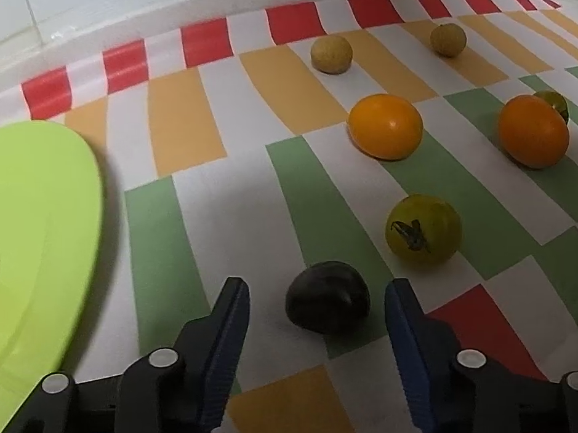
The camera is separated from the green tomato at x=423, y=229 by 13 cm.
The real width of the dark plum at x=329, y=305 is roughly 3 cm.
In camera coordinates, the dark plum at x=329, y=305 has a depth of 12 cm.
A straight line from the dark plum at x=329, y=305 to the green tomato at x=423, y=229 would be 4 cm long.
